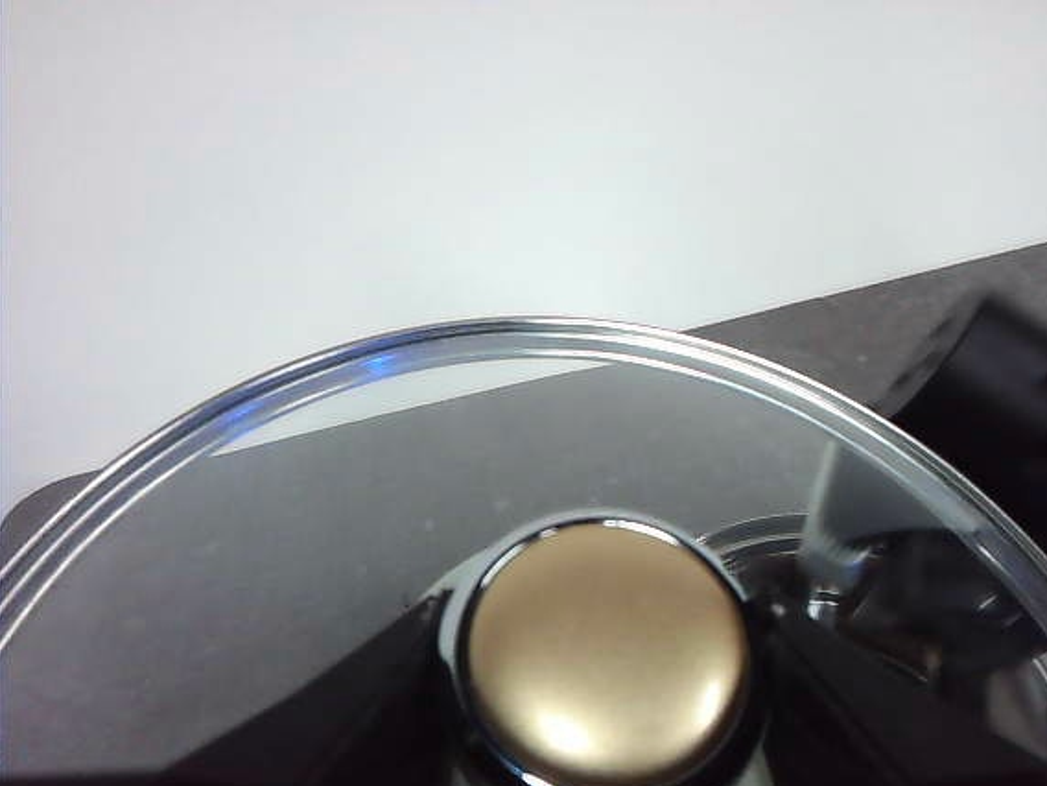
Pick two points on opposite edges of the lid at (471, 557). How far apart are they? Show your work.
Physical span: about 22.2 cm
Endpoints: (13, 557), (1044, 557)
Span in the image = 1044 - 13 = 1031 px
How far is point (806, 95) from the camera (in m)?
0.79
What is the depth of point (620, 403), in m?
0.83
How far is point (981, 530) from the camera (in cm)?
19.5
